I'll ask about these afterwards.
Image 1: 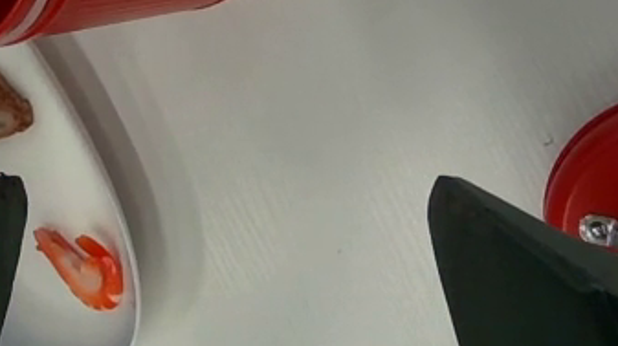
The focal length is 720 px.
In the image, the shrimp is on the left.
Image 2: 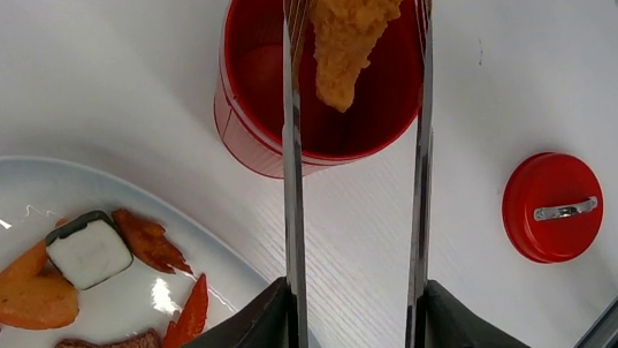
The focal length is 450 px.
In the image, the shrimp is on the left.
